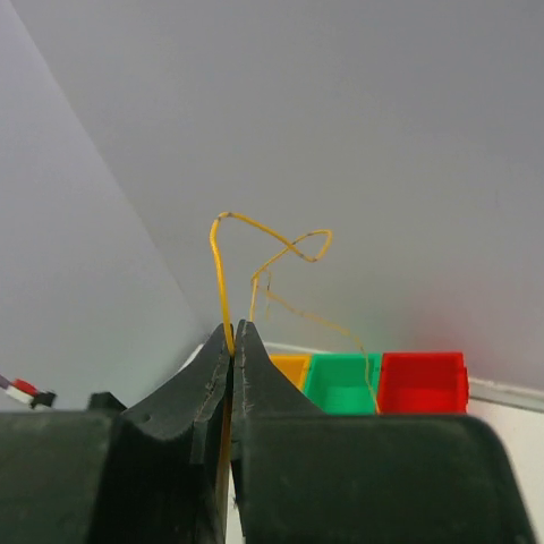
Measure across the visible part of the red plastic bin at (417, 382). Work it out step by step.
Actual size: about 12.1 cm
Edge pixels: (380, 383), (467, 383)
Size in pixels = 467 - 380 = 87 px
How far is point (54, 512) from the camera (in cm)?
3.0
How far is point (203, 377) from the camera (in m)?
0.10
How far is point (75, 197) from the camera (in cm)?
78.0
